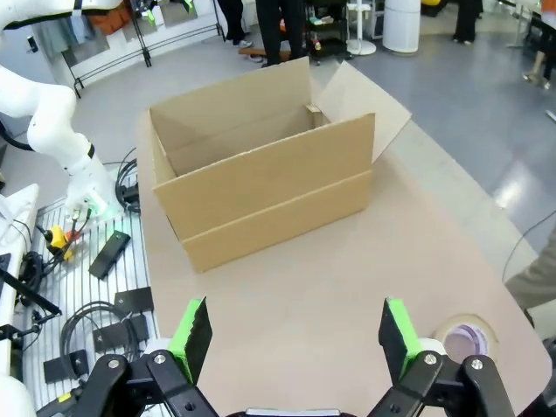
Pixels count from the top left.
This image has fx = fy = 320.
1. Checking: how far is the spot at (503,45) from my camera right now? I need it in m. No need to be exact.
3.3 m.
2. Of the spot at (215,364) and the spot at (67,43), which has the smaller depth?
The spot at (215,364).
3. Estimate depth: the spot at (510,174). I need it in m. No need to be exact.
1.8 m.
